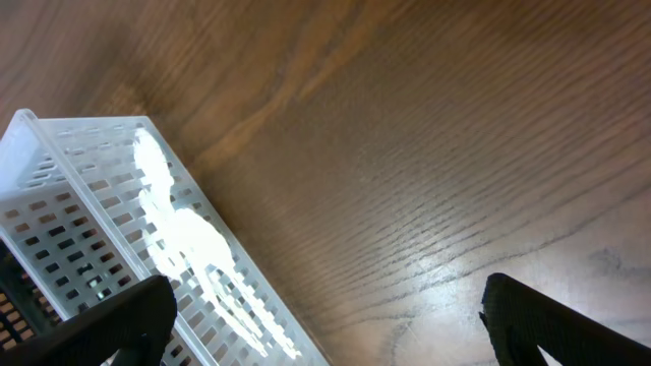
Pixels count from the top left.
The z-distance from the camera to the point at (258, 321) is 10 in.
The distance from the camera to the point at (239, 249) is 11 in.
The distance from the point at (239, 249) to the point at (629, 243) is 10 in.
